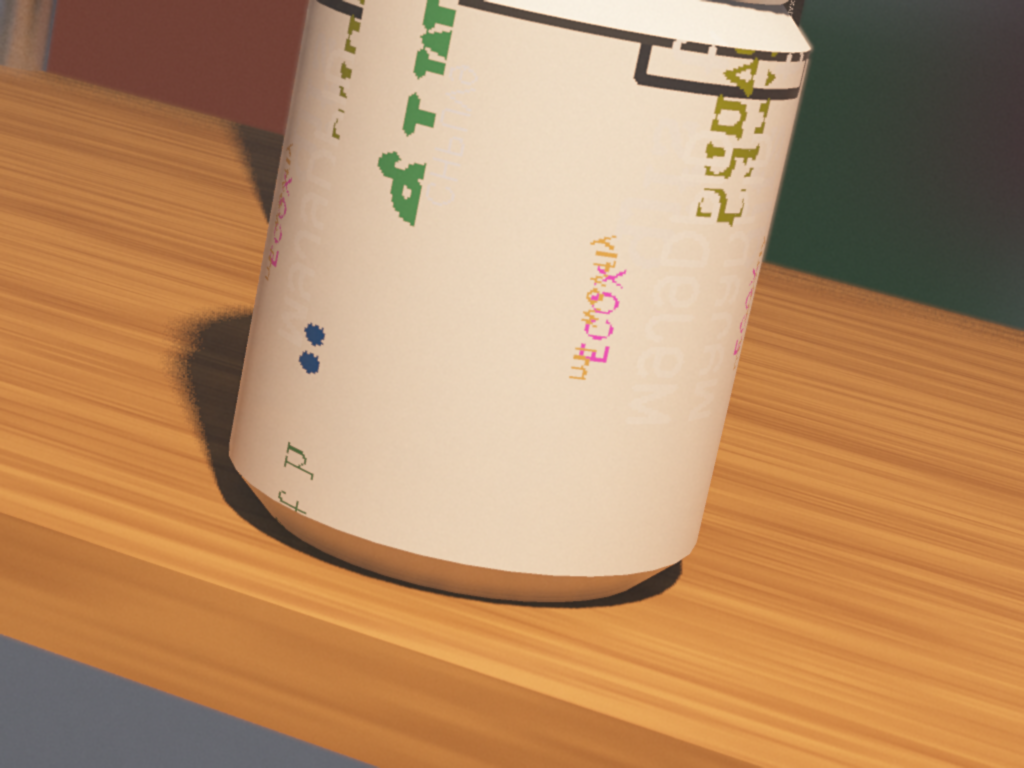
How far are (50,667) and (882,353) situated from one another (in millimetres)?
2656

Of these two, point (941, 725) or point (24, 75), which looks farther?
point (24, 75)

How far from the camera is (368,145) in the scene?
0.941 feet

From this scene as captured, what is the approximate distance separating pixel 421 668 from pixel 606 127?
0.222 ft

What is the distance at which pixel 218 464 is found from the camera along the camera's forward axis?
13.05 inches

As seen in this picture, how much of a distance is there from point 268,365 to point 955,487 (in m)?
0.148

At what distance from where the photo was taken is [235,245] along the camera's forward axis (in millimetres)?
475

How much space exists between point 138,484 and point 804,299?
0.847 feet

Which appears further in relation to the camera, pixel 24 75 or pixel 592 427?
pixel 24 75

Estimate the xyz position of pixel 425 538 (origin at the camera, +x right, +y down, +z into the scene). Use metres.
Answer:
(-0.011, 0.019, 0.292)

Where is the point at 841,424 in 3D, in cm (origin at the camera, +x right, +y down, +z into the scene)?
(6.0, 0.7, 43.1)

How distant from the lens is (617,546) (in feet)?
0.979

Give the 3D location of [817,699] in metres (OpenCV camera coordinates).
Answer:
(0.037, 0.039, 0.288)

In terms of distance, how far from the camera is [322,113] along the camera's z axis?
293mm

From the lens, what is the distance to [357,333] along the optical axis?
0.953 feet

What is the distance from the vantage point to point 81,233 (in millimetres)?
457

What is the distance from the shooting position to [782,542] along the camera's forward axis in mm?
350

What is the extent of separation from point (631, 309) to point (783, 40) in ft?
0.128

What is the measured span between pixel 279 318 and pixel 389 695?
52mm

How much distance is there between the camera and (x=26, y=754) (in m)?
2.780
